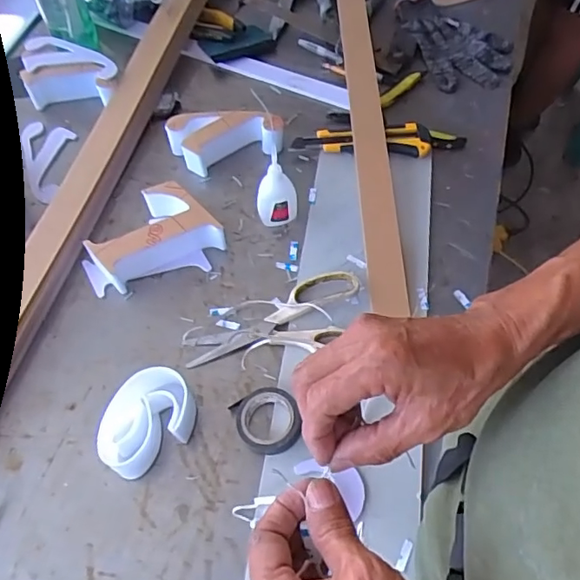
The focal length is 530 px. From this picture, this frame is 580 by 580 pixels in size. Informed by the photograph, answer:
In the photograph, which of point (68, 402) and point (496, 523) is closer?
point (496, 523)

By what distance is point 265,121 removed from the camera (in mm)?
633

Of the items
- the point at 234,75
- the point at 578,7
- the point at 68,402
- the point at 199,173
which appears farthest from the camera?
the point at 578,7

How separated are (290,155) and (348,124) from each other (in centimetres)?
9.1

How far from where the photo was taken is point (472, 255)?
0.594 meters

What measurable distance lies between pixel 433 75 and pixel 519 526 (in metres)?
0.624

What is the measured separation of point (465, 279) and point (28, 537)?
1.591 ft

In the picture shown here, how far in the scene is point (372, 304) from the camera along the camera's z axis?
0.558m

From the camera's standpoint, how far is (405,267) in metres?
0.576

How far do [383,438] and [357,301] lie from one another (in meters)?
0.267

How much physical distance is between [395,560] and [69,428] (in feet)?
1.028

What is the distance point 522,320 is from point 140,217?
0.455 m

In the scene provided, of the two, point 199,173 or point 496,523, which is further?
point 199,173

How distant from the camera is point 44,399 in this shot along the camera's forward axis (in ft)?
1.691

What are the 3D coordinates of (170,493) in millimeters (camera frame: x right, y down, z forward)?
(-105, 179, 469)

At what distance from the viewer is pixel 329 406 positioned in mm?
289

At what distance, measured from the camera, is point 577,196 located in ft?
4.993

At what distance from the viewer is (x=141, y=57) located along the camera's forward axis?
0.710m

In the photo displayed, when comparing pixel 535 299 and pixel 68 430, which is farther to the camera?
pixel 68 430

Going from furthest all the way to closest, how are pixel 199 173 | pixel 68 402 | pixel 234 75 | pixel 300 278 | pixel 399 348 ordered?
1. pixel 234 75
2. pixel 199 173
3. pixel 300 278
4. pixel 68 402
5. pixel 399 348

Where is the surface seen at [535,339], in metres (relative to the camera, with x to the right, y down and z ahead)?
(0.140, 0.028, 0.303)

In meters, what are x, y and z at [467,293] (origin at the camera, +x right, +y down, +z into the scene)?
(0.190, 0.003, 0.569)

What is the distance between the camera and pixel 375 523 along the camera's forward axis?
450 mm
